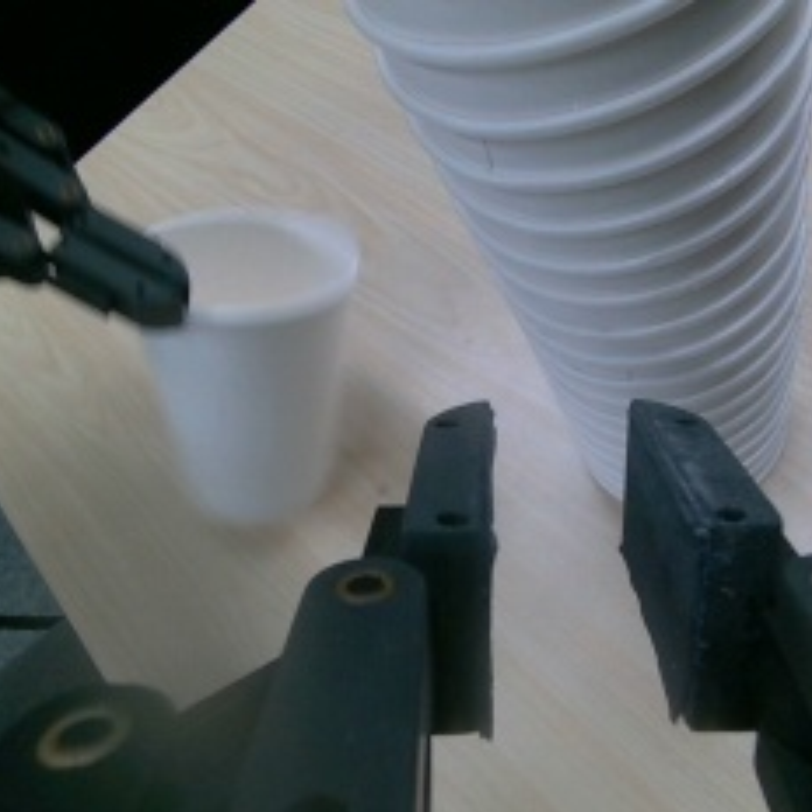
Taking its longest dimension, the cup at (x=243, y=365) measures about 0.14m.
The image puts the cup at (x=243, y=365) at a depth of 0.27m.
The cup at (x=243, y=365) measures 0.07m across.
